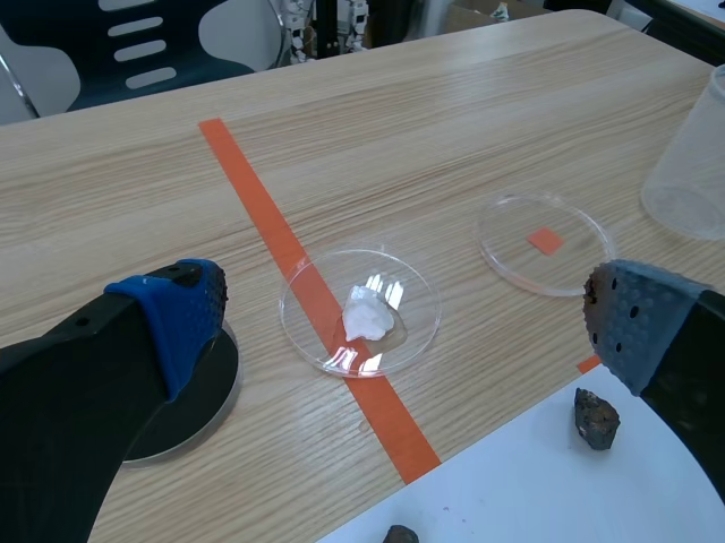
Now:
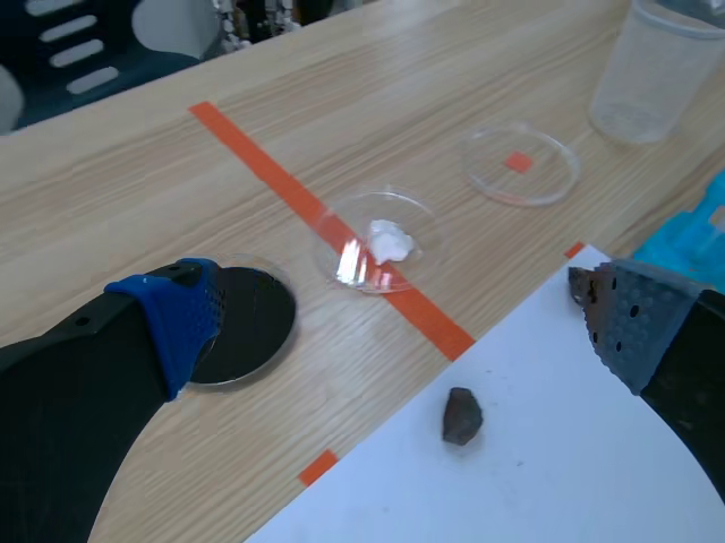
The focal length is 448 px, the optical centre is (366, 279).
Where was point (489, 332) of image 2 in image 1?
[462, 452]
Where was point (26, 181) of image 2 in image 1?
[8, 176]
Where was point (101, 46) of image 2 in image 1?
[164, 47]
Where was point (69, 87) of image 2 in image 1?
[127, 82]
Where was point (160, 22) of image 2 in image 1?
[231, 30]
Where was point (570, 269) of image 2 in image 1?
[578, 392]
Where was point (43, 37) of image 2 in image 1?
[111, 32]
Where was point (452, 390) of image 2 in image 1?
[392, 530]
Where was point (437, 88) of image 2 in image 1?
[471, 140]
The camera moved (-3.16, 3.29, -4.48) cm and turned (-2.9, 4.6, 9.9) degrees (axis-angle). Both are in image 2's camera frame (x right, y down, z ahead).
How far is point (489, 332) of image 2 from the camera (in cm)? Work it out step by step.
Match in image 1: (462, 452)
Lens distortion: small
Without the rotation = (462, 452) rotated by (2.9, -4.6, -9.9) degrees = (449, 409)
Parallax in y = 409 - 332 = 77 px
Pixels from centre = 409 - 279 = 130 px
Depth = (focal length * move down - pixels from centre * move ahead) / parallax = (448 * 3.29 - 130 * (-4.48)) / 77 = (1473.92 - (-582.4)) / 77 = 2056.32 / 77 = 26.7 cm
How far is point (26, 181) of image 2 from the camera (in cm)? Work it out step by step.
Match in image 1: (8, 176)
Lens distortion: small
Without the rotation = (8, 176) rotated by (2.9, -4.6, -9.9) degrees = (-75, 215)
Parallax in x = -75 - 26 = -101 px
Pixels from centre = -75 - 366 = -441 px
Depth = (focal length * move right - pixels from centre * move ahead) / parallax = (448 * (-3.16) - (-441) * (-4.48)) / (-101) = (-1415.68 - 1975.68) / (-101) = -3391.36 / (-101) = 33.6 cm
